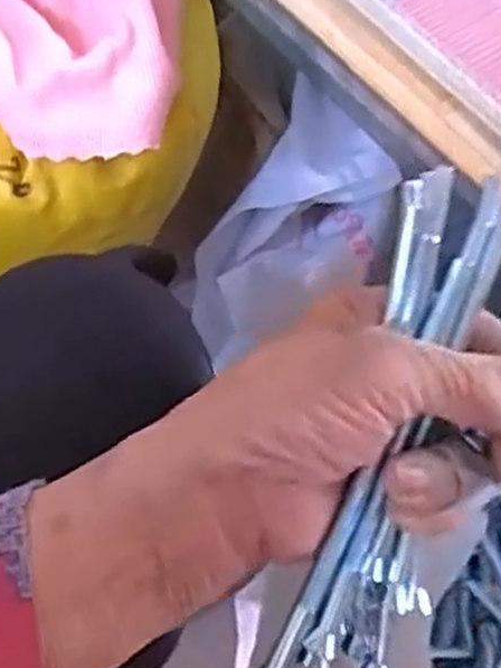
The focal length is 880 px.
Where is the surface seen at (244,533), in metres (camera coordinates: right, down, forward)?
(-0.002, 0.059, 0.278)

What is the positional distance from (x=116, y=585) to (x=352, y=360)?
98 mm

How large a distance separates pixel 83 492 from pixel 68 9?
0.290m

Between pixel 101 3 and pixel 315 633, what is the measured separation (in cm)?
32.5

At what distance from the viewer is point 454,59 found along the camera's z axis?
1.279 feet

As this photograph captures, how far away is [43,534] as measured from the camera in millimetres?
273

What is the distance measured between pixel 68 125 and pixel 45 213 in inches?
2.15

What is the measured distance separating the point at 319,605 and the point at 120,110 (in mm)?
258

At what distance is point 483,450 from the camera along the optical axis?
28.9cm

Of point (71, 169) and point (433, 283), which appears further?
point (71, 169)

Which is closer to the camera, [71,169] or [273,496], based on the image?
[273,496]

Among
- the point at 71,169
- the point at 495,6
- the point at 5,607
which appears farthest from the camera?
the point at 71,169

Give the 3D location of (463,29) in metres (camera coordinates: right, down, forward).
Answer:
(0.099, -0.140, 0.395)

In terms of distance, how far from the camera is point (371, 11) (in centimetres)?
39.7

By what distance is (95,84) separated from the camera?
430mm

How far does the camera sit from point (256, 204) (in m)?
0.570

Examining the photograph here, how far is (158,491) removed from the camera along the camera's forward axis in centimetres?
27.4

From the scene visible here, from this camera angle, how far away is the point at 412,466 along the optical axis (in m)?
0.278

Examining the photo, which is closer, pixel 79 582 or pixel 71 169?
pixel 79 582

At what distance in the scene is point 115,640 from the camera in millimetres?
284

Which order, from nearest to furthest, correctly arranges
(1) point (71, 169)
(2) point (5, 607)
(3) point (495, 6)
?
(2) point (5, 607) < (3) point (495, 6) < (1) point (71, 169)

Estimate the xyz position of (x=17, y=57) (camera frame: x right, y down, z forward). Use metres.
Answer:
(-0.120, -0.142, 0.432)
